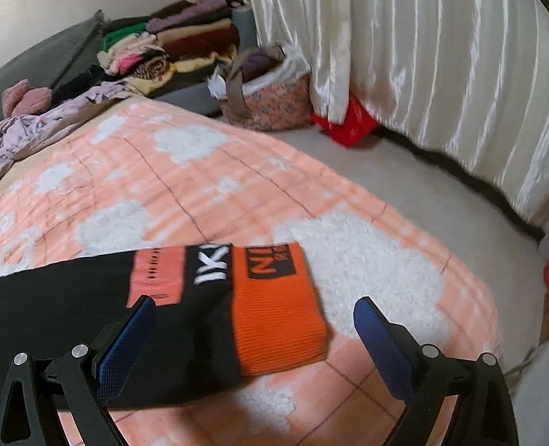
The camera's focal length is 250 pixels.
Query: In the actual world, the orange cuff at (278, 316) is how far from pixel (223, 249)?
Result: I get 2.5 inches.
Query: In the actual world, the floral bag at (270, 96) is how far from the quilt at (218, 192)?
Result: I get 39.8 inches.
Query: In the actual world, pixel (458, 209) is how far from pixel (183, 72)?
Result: I get 62.7 inches.
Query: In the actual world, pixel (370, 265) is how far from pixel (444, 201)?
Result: I get 35.8 inches.
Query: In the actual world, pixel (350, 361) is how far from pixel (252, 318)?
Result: I get 2.5 inches.
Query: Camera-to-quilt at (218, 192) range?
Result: Approximately 8.6 inches.
